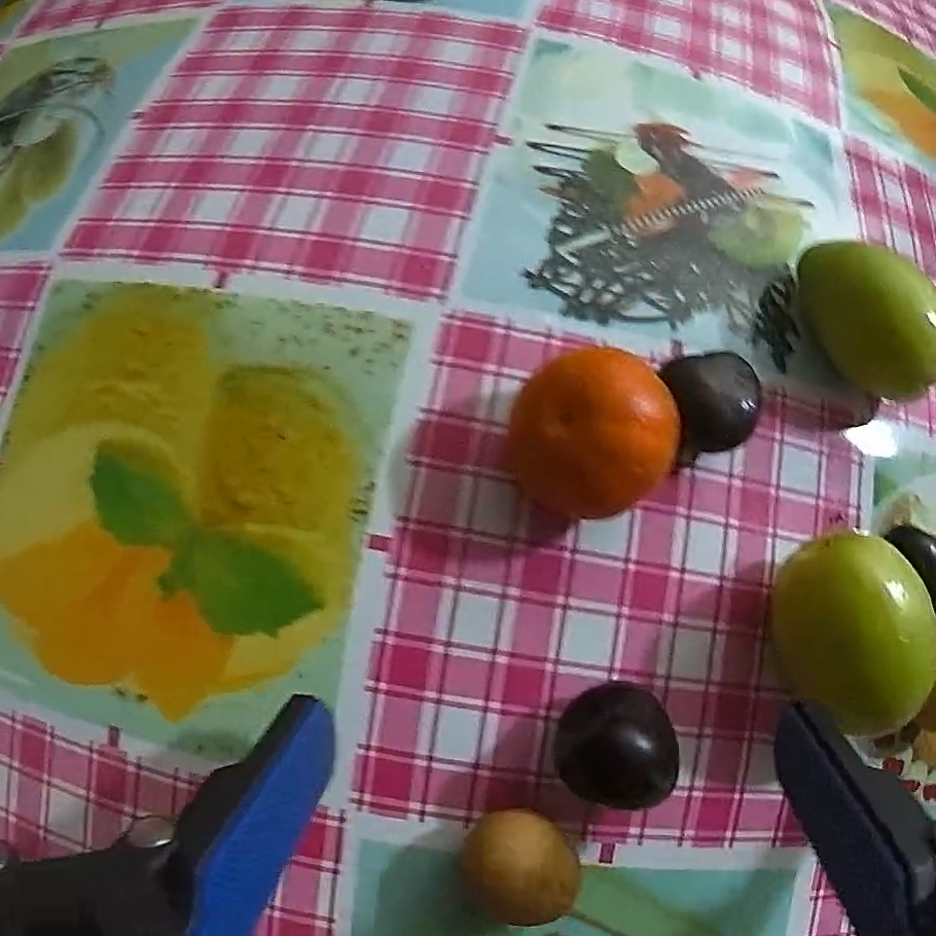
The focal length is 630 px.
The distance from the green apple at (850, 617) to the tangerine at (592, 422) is 3in.
